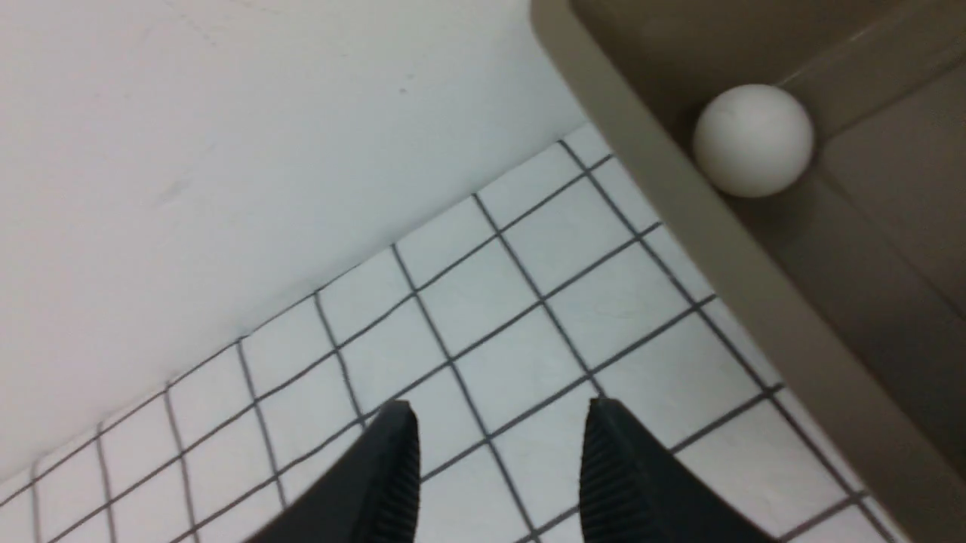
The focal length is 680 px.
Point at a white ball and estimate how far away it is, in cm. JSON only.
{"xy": [752, 133], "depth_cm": 24.2}
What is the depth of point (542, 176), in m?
0.31
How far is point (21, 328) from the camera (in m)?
0.30
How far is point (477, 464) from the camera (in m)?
0.26
